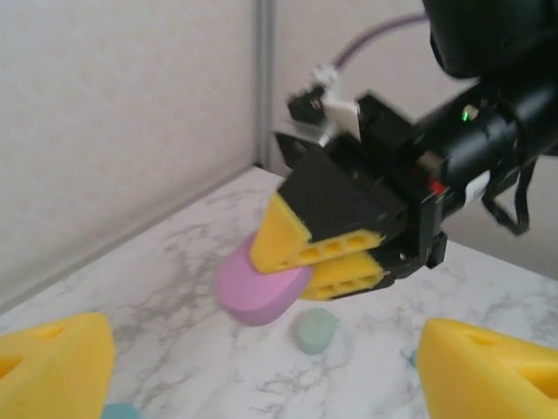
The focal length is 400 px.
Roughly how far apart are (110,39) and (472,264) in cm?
62.7

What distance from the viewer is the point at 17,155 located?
19.08 inches

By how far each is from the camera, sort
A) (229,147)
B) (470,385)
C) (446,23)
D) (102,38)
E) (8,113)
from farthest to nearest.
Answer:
(229,147), (102,38), (8,113), (446,23), (470,385)

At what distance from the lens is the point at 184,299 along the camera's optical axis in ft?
1.778

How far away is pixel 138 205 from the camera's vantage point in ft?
2.249

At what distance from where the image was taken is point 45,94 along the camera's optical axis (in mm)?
486

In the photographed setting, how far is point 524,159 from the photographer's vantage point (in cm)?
22.1

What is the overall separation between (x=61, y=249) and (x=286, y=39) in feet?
1.812

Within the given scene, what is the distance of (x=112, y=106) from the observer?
1.878 ft

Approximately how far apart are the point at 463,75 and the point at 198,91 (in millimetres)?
559

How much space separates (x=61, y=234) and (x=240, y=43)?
46.7cm

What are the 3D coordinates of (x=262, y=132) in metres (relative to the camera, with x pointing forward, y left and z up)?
(0.886, 0.037, 0.172)

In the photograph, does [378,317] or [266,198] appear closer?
[378,317]

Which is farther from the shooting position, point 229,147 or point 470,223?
point 229,147

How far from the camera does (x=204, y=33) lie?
67.0 cm

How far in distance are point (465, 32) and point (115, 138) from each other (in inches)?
20.50

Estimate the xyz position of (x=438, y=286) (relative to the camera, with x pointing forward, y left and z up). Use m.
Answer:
(0.584, -0.230, -0.112)

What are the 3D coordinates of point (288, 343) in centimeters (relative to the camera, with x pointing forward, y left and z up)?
(48.9, -1.1, -16.5)

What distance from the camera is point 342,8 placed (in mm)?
685

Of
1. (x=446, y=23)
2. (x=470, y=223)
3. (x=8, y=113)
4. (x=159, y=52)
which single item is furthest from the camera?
(x=470, y=223)

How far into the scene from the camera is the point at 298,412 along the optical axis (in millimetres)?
415

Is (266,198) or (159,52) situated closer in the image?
(159,52)

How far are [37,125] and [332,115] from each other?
1.365ft
